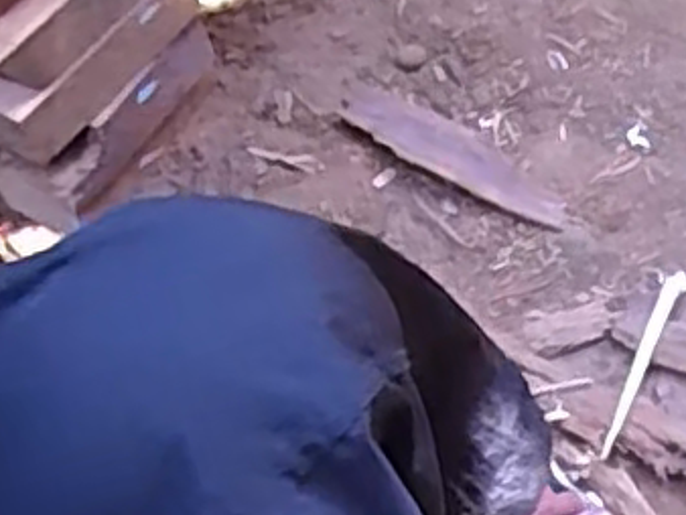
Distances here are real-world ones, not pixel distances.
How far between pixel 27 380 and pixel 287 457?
0.07 m

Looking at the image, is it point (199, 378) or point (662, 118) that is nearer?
point (199, 378)

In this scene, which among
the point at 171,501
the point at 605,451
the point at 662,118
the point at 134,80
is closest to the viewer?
the point at 171,501

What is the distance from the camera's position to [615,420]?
2.548 feet

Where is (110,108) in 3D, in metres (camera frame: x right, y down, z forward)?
(-0.111, -0.072, 0.598)

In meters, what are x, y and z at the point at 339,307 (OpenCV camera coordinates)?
(-0.001, 0.012, 0.306)

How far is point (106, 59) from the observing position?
0.58m

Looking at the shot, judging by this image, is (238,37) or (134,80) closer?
(134,80)

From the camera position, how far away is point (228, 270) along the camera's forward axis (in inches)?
11.56

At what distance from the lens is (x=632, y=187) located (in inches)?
35.60

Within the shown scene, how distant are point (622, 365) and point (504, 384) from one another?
13.13 inches

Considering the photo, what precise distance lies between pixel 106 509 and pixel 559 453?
538 millimetres

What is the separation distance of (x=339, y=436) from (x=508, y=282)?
59.7 centimetres

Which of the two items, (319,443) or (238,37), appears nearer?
(319,443)

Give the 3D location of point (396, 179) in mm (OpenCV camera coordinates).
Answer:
(41, -59, 912)

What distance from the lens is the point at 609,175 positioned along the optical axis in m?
0.91

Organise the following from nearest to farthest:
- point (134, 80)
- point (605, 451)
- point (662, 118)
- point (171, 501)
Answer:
point (171, 501) < point (134, 80) < point (605, 451) < point (662, 118)

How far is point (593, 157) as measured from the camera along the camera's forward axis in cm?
92.8

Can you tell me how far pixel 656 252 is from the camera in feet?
2.82

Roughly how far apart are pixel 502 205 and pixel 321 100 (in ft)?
0.56

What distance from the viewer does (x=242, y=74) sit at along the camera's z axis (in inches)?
38.06

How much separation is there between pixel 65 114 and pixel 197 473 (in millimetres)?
332

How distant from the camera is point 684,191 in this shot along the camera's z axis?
2.940ft
